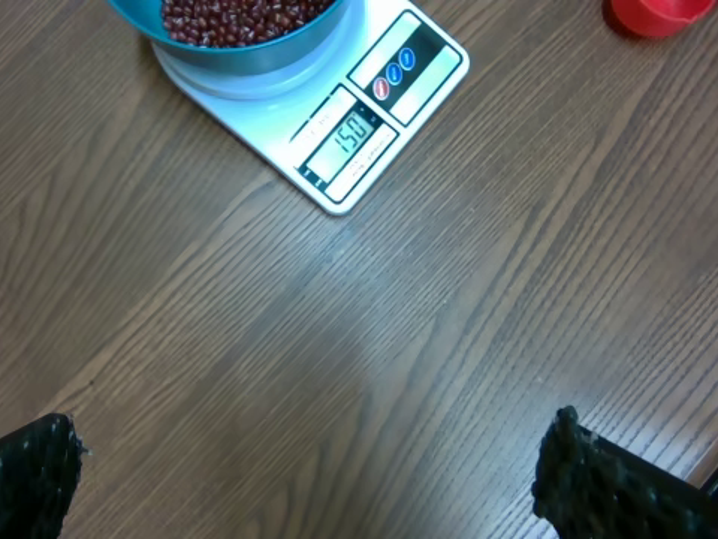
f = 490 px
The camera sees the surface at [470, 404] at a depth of 341 mm.
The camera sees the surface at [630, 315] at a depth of 354 mm.
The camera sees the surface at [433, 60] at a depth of 350 mm.
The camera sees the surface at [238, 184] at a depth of 350 mm.
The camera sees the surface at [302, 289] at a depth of 344 mm.
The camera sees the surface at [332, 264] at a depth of 347 mm.
